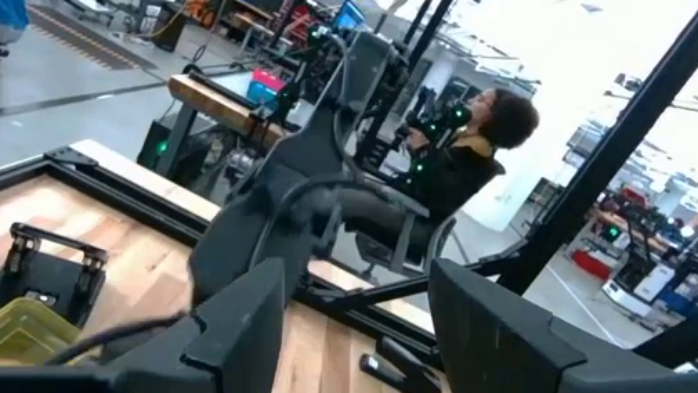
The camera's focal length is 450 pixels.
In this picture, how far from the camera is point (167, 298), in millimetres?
About 571 millimetres.
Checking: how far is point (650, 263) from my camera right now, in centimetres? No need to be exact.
About 502 centimetres.
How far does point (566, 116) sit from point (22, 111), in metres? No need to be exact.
About 4.91 metres.
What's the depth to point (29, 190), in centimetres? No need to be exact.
About 61 centimetres.
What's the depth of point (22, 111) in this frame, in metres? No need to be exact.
About 2.58 metres.
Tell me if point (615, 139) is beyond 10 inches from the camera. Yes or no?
Yes.
